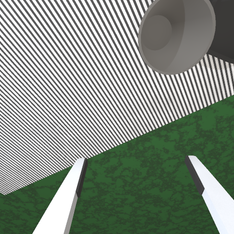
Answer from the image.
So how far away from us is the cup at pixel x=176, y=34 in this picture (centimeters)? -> 23.1 cm
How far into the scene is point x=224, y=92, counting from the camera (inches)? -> 11.8 in
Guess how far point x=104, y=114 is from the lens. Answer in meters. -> 0.333 m
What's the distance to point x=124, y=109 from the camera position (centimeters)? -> 32.5 cm
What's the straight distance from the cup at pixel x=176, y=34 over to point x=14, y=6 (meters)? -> 0.255 m
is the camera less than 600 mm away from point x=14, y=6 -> Yes
